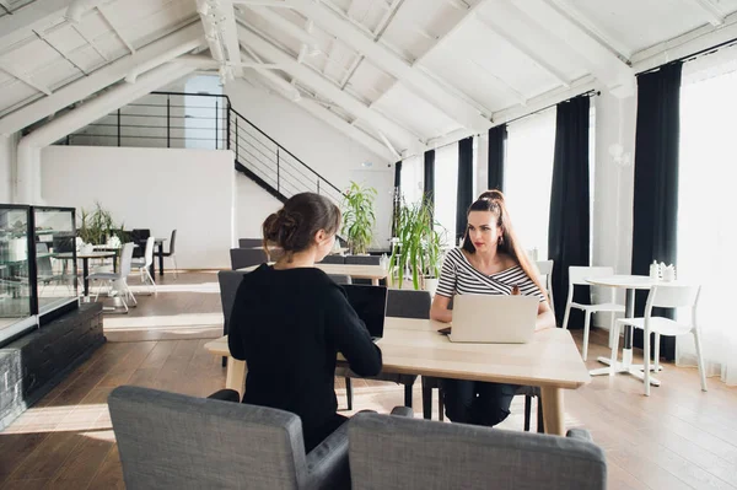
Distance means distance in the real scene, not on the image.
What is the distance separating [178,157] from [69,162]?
80.6 inches

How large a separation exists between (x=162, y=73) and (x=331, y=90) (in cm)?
311

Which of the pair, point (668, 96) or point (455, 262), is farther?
point (668, 96)

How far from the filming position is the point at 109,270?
7.38 meters

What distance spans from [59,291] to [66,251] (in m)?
0.46

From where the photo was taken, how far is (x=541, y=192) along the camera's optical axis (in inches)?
266

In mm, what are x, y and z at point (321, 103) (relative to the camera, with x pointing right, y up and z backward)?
(-1071, 3198, -12062)

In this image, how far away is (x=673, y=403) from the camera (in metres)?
3.35

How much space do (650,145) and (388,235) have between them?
9.28 meters

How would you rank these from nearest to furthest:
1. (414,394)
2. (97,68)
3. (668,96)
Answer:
(414,394)
(668,96)
(97,68)

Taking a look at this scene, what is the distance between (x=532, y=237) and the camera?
275 inches

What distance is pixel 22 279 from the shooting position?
3400 mm

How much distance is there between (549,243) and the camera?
5.97m

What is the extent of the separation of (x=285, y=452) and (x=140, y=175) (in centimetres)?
1068

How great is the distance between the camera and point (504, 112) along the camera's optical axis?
7.51m

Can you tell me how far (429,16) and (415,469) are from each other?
6242mm

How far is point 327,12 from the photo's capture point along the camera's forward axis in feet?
23.3

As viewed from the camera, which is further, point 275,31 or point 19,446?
point 275,31

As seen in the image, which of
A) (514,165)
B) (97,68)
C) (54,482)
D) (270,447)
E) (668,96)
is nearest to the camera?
(270,447)

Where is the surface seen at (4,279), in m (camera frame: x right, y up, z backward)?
(-2.21, -0.21, -3.24)

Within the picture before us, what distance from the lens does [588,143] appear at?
5.64 metres

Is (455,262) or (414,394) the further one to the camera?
(414,394)

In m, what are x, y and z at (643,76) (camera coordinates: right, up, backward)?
(2.42, 1.48, -4.70)
